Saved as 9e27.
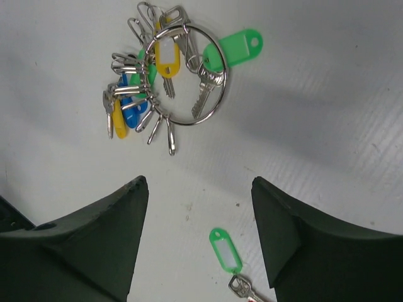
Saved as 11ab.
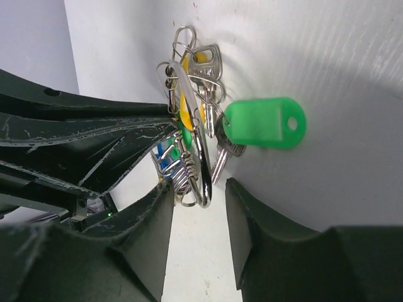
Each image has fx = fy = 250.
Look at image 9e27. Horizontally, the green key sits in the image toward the left.
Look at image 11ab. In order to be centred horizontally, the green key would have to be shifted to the left.
